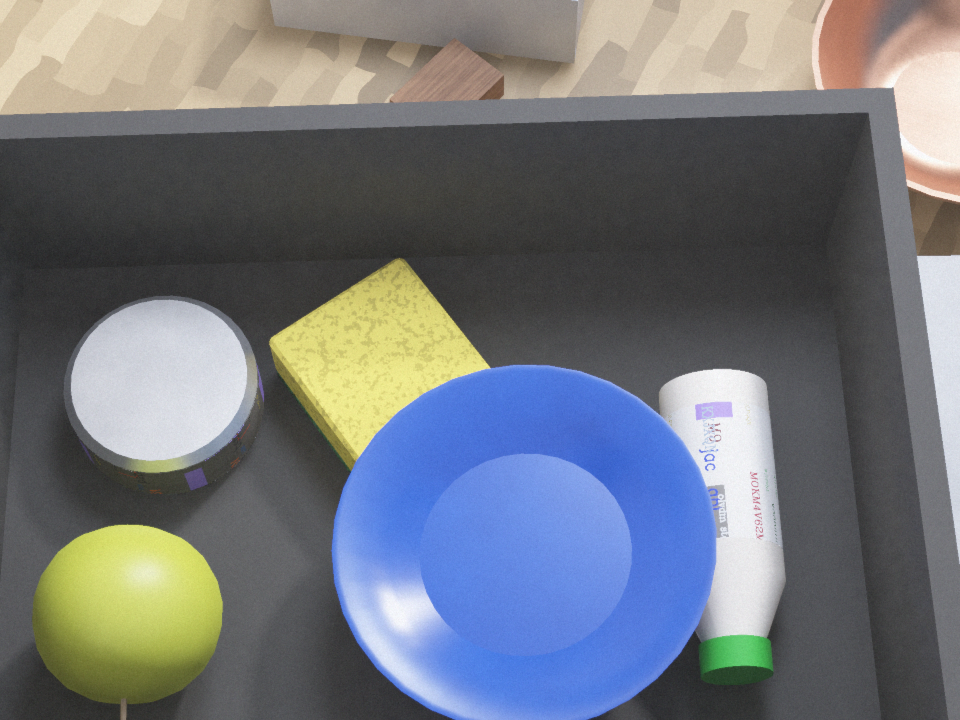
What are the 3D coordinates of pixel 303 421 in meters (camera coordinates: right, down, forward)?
(-0.080, 0.028, 0.875)

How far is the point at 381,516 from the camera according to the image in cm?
80.6

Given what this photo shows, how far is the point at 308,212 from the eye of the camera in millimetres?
867

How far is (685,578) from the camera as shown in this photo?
2.562 feet

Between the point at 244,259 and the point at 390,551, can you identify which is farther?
the point at 244,259

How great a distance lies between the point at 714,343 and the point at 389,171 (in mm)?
173

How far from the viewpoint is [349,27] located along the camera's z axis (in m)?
0.96

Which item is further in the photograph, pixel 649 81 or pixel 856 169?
pixel 649 81

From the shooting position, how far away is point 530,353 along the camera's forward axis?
888 millimetres

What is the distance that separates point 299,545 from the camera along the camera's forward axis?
0.85 meters

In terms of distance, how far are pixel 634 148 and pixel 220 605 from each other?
0.849 ft

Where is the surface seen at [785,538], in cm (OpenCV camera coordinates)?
(13.4, 7.8, 84.9)

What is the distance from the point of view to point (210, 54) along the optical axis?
0.96 metres

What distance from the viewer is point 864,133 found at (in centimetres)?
81.3

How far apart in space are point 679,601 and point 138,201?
29.4 centimetres

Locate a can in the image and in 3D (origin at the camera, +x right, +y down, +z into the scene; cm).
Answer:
(164,394), at (-13.7, 1.5, 84.3)

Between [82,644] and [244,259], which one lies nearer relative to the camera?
[82,644]

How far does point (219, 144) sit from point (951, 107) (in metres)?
0.36
